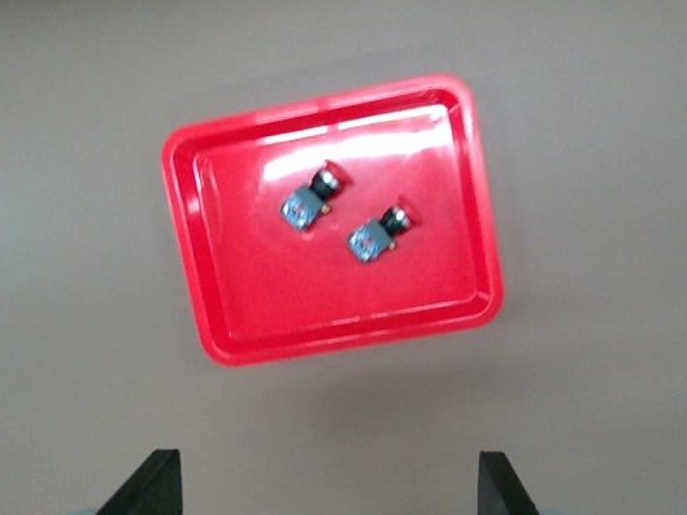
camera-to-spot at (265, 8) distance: 54.7 centimeters
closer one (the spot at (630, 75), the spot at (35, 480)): the spot at (630, 75)
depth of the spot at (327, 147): 55.2 centimeters
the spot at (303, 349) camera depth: 54.2 centimeters
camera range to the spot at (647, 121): 51.7 centimeters
